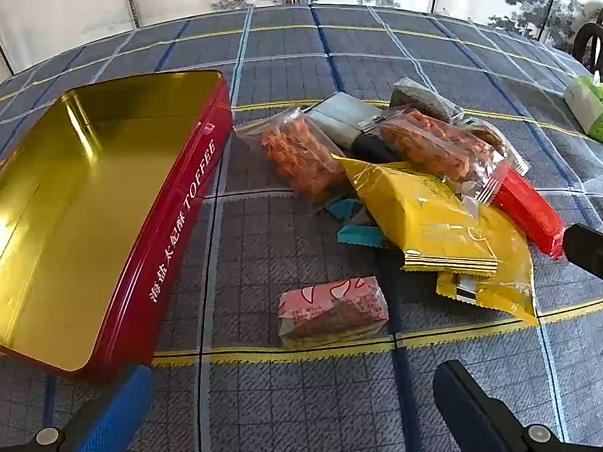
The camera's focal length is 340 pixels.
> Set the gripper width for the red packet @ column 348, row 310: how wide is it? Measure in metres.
Around 0.027 metres, I'd say.
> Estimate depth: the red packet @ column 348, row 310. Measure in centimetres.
14.7 centimetres or so.
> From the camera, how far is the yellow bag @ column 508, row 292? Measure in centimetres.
Its depth is about 16.4 centimetres.
